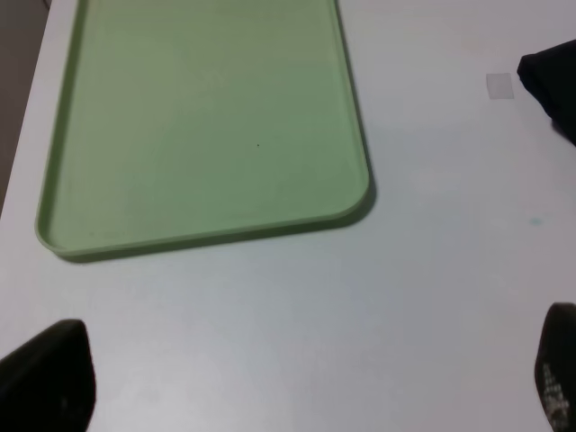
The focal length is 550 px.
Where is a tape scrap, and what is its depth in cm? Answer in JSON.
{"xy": [499, 85], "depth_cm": 46.7}
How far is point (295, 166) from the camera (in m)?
0.447
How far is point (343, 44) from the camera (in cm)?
51.7
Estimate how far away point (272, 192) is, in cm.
43.7
